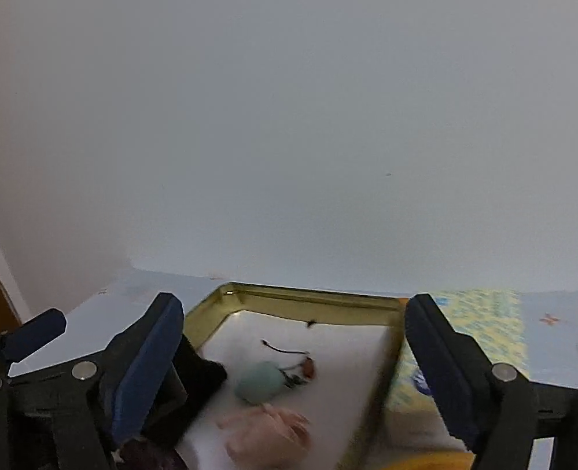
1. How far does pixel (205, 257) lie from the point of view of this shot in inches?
18.6
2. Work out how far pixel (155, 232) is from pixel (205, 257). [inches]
3.6
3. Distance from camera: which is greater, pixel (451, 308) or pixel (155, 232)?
pixel (155, 232)
